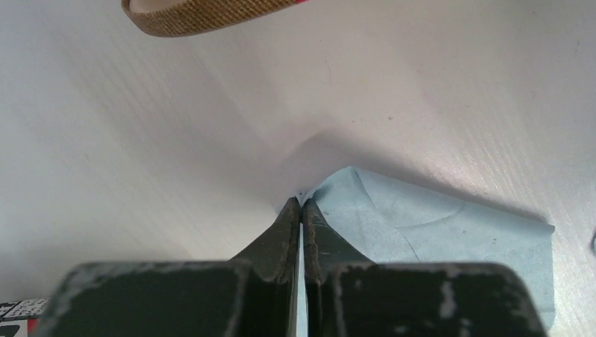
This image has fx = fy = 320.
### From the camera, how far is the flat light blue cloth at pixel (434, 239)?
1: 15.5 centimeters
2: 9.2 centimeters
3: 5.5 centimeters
1: 15.5 centimeters

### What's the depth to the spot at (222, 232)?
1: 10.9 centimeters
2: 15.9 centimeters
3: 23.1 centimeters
2: 15.9 centimeters

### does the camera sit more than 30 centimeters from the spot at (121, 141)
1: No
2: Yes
1: No

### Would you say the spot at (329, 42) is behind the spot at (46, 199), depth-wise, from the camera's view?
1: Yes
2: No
2: No

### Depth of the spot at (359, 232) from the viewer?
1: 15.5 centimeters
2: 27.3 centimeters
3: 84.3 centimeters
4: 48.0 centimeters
1: 15.5 centimeters

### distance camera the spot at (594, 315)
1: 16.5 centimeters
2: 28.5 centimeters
1: 16.5 centimeters

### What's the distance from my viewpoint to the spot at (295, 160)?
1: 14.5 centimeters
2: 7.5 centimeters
1: 14.5 centimeters

